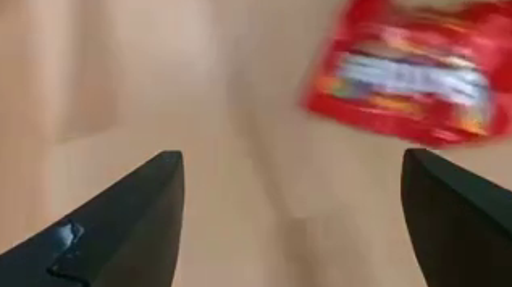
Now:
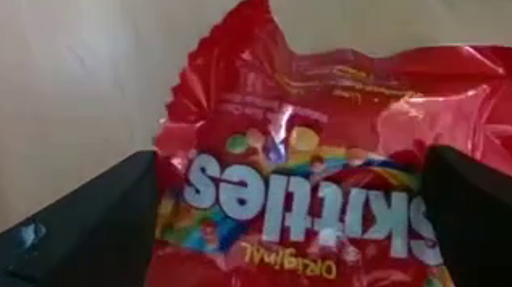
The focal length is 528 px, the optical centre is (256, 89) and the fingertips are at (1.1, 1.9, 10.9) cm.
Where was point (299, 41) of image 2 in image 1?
out of view
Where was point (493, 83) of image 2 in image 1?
[507, 18]
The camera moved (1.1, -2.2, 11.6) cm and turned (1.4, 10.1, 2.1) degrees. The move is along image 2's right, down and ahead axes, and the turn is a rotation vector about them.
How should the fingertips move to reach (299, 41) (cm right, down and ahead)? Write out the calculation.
Same point in image 1: out of view, so can't triangulate
Estimated depth ≈ 13.5 cm
Right of the camera = (x - centre x) × depth / focal length = (299 - 256) × 13.5 / 528 = 1.1 cm
Down from the camera = (y - centre y) × depth / focal length = (41 - 89) × 13.5 / 528 = -1.2 cm
From the fingertips = (right, down, depth) - fingertips = (1.1, -1.2, 13.5) - (1.1, 1.9, 10.9) = (0.0, -3.1, 2.6) cm
Would closing now pinch that exact spot? no
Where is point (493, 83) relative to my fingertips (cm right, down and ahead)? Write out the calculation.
Same point in image 1: (507, 18)
Lens distortion: small
Without the rotation = (507, 18) rotated by (-1.4, -10.1, -2.1) degrees = (398, 28)
Parallax in x = 398 - 493 = -95 px
Pixels from centre = 398 - 256 = 142 px
Depth = (focal length × move right - pixels from centre × move ahead) / parallax = (528 × 1.1 - 142 × 11.6) / (-95) = (580.8 - 1647.2) / (-95) = -1066.4 / (-95) = 11.2 cm
Right of the camera = (x - centre x) × depth / focal length = (493 - 256) × 11.2 / 528 = 5.0 cm
Down from the camera = (y - centre y) × depth / focal length = (83 - 89) × 11.2 / 528 = -0.1 cm
From the fingertips = (right, down, depth) - fingertips = (5.0, -0.1, 11.2) - (1.1, 1.9, 10.9) = (3.9, -2.0, 0.3) cm
Would closing now pinch that exact spot? maybe
